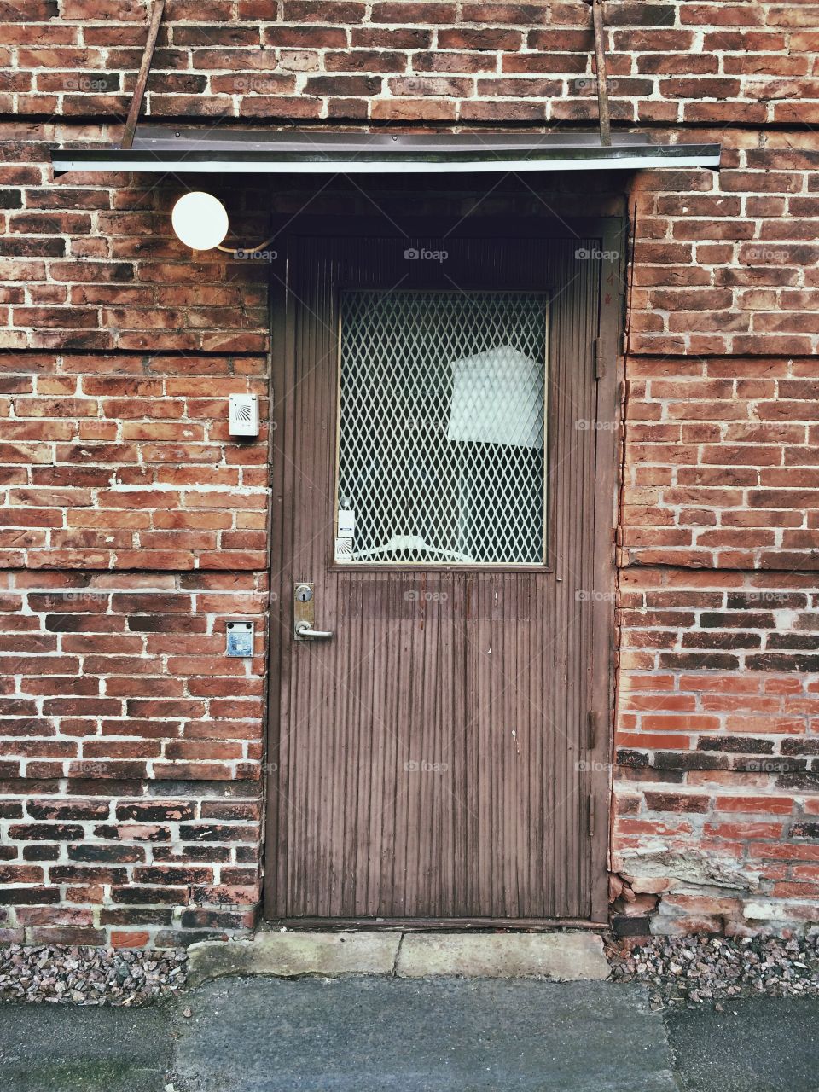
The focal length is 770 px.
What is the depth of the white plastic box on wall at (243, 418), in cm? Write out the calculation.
Endpoints: (243, 393), (243, 437)
True size ≈ 16.2 cm
Apparent size = 437 - 393 = 44 px
Distance = focal length × true size / apparent size = 770 × 16.2 / 44 = 283.5 cm
